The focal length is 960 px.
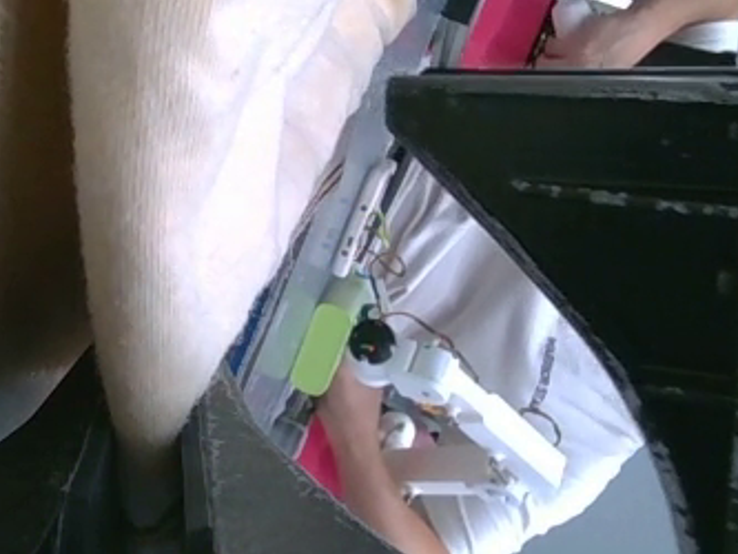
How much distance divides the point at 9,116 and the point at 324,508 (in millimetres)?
48

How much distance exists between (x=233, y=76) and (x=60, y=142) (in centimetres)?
2.4

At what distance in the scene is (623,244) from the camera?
208 mm

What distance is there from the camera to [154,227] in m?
0.100

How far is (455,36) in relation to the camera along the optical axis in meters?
0.878

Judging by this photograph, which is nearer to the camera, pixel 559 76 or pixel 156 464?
pixel 156 464

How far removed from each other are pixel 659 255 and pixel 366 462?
825 mm

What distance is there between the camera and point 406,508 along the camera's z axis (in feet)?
3.332

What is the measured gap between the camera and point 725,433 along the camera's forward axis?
0.672 feet

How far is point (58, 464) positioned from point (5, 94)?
0.120ft

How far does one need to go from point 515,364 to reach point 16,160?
41.90 inches

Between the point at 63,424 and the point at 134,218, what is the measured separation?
24 mm

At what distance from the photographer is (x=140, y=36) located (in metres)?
0.087

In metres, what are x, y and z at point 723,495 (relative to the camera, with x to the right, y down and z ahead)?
(0.068, 0.042, 0.206)

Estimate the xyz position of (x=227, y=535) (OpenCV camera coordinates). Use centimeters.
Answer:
(-1.1, 2.0, 7.7)

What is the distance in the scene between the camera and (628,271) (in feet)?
0.685

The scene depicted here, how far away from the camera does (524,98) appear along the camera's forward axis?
8.31 inches

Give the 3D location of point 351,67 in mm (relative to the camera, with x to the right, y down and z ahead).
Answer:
(-4, -38, 174)

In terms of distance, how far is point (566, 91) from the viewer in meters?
0.208
